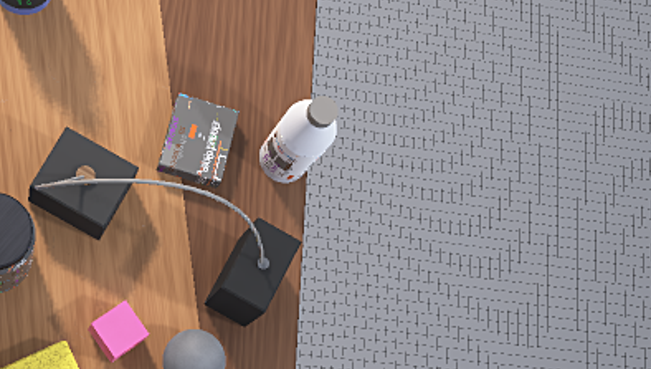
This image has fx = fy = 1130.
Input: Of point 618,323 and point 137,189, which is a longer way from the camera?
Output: point 618,323
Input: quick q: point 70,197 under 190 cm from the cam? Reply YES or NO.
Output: YES
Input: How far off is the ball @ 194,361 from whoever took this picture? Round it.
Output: about 115 cm
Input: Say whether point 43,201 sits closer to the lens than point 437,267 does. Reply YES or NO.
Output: YES
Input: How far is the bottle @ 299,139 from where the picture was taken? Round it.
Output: about 118 cm
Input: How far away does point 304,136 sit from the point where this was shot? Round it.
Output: about 118 cm
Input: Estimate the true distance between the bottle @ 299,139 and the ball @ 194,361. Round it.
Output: about 25 cm
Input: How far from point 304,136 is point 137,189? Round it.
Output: about 21 cm
